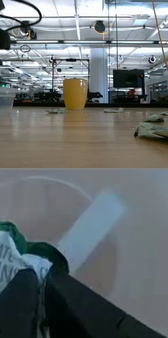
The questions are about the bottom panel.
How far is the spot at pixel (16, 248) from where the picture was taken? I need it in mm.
Close to 111 mm.
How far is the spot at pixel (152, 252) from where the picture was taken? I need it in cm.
It's 15.4 cm away.
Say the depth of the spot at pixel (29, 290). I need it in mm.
It's about 90 mm away.
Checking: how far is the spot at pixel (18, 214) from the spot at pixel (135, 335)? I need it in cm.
8.8 cm
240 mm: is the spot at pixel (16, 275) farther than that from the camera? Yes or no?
No
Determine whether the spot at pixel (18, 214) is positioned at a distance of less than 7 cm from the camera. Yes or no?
No
